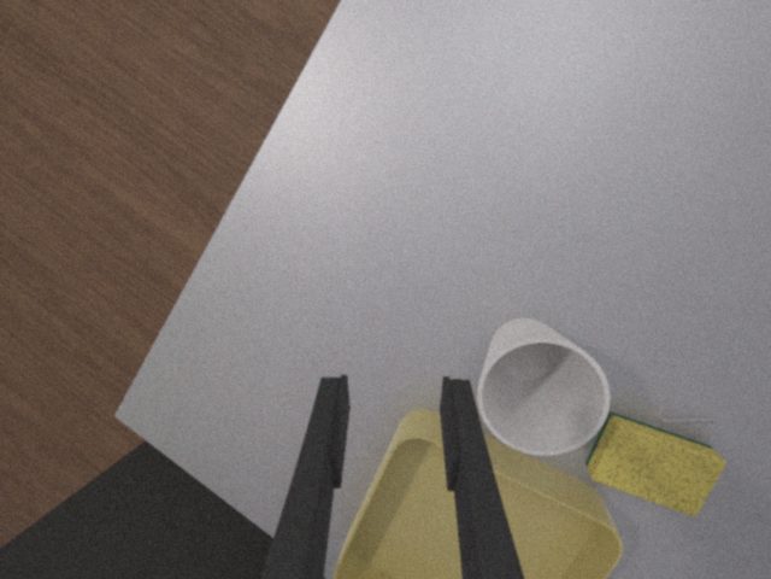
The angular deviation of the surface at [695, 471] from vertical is 90°.
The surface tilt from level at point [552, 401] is 82°.
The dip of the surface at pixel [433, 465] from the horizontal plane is 0°.
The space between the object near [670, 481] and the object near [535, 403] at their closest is 58 mm.
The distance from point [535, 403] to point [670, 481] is 131 mm.
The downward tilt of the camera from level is 74°.
